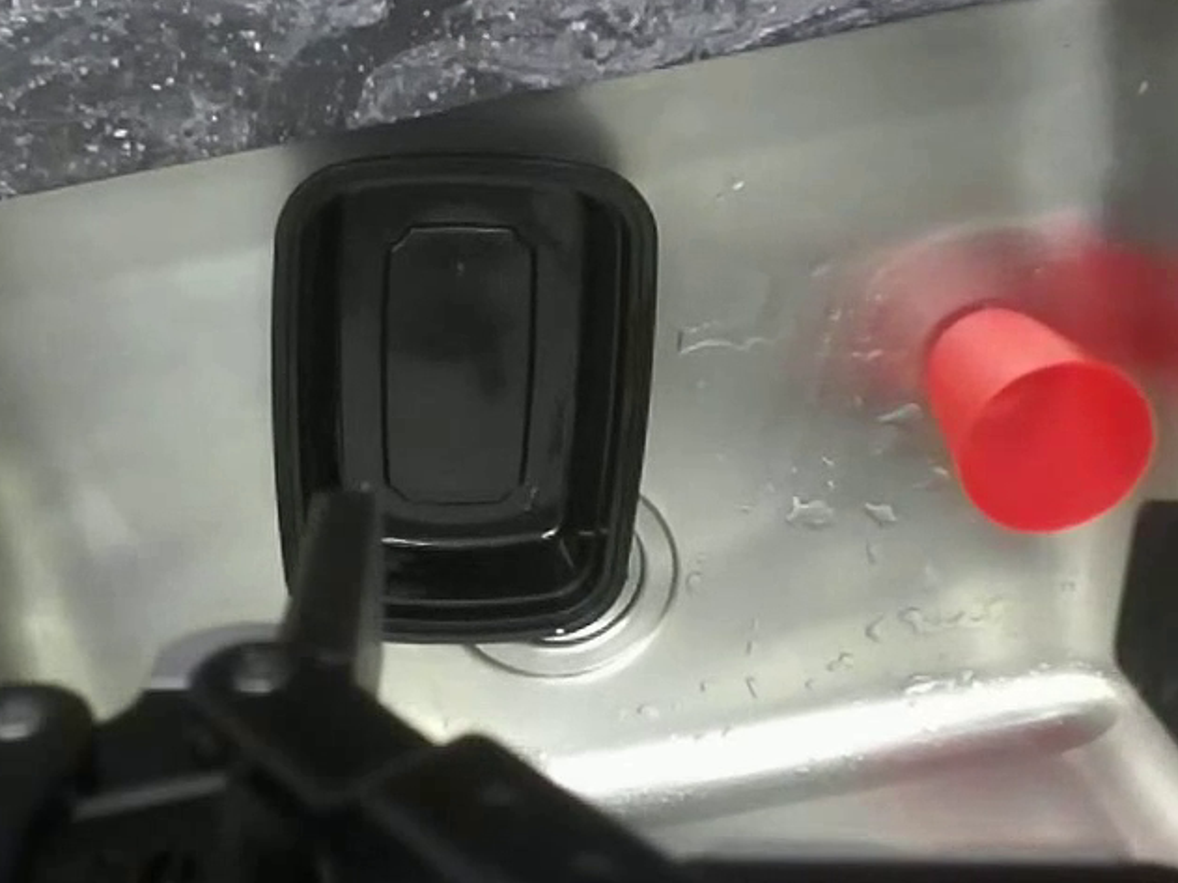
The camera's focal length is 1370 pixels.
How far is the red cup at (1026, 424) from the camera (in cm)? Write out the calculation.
True size ≈ 7.3 cm
Opposite edges: (979, 508), (1073, 342)
Apparent size = √((1073 − 979)² + (508 − 342)²) = 191 px
Distance from the camera = focal length × true size ÷ apparent size = 1370 × 7.3 ÷ 191 = 52.4 cm
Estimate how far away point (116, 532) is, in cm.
63.5
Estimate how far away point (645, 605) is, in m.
0.664
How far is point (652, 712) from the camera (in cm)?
69.1
